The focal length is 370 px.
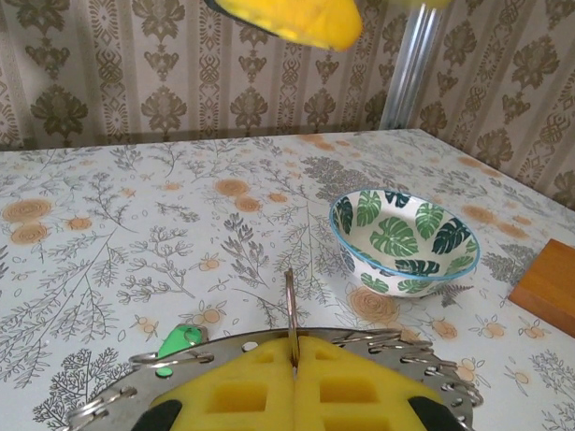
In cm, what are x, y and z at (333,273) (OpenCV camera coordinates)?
(4.1, 5.1, 32.4)

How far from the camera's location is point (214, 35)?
54.2 cm

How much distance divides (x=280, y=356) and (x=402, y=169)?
19.58 inches

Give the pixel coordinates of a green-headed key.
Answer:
(179,341)

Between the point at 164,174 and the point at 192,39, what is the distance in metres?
0.23

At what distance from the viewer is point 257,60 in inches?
23.28

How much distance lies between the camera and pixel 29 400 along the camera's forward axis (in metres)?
0.20

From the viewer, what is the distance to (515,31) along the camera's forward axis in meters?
0.55

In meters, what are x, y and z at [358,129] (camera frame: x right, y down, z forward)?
(0.148, -0.179, 0.761)

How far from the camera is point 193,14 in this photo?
515 millimetres

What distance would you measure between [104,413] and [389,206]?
0.30 metres

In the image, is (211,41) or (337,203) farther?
(211,41)

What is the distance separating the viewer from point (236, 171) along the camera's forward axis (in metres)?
0.46

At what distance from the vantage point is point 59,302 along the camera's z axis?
10.24 inches

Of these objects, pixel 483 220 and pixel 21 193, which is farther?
pixel 483 220

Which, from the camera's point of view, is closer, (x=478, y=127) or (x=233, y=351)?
(x=233, y=351)

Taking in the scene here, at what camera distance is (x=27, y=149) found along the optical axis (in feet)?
1.69

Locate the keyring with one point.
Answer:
(426, 353)

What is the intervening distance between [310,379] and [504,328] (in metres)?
0.29
